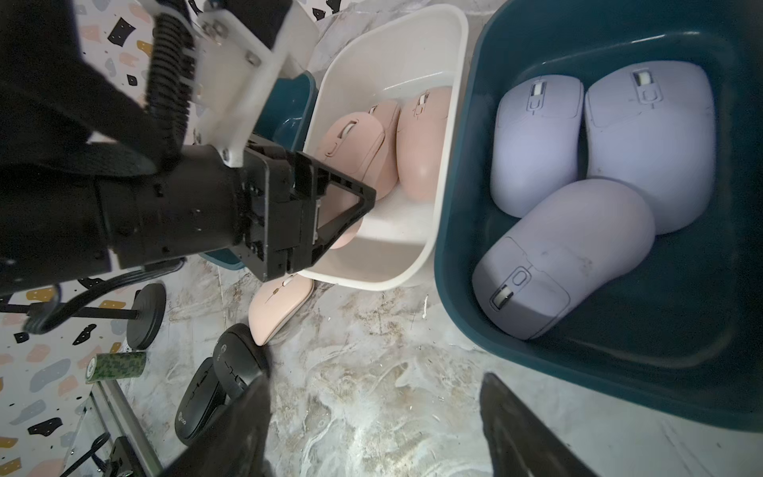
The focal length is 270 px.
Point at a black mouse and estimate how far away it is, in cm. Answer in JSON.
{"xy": [239, 358], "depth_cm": 31.3}
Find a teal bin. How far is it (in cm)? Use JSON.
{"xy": [661, 342], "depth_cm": 15.5}
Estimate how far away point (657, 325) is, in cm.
15.7
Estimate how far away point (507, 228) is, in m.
0.216
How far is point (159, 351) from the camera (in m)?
0.463
